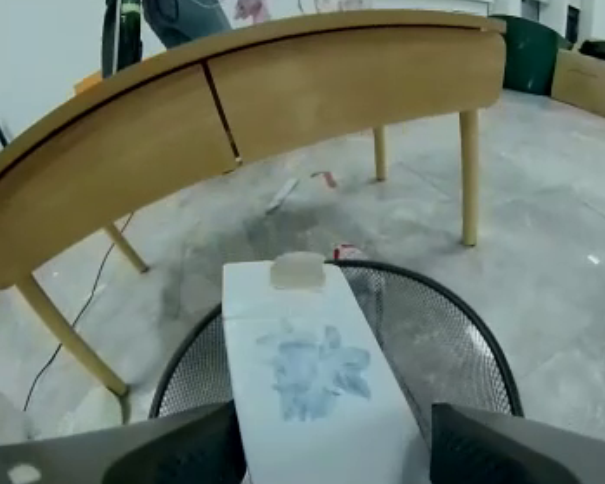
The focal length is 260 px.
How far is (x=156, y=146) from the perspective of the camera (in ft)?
0.84

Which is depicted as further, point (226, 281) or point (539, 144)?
point (539, 144)

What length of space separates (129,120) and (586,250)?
2.885 ft

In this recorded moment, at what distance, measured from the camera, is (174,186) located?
0.29 m

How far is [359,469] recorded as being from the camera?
6.4cm

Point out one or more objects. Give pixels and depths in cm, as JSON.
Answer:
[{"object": "white carton", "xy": [312, 396], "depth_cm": 8.2}]

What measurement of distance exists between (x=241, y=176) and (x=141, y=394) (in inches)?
36.67

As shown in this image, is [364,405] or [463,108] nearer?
[364,405]

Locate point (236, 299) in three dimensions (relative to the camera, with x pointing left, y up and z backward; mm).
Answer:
(29, -24, -113)

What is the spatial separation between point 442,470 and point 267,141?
1.011 ft

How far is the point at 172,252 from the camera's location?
32.58 inches

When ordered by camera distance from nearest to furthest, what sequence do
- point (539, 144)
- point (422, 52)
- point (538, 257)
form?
point (422, 52), point (538, 257), point (539, 144)

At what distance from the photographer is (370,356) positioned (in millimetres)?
91

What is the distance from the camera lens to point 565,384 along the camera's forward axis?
0.820 ft

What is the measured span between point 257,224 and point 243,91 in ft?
1.88

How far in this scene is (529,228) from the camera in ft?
1.73

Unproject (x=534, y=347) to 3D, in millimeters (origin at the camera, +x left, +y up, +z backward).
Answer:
(-391, -170, -315)

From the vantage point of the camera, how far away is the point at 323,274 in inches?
4.61
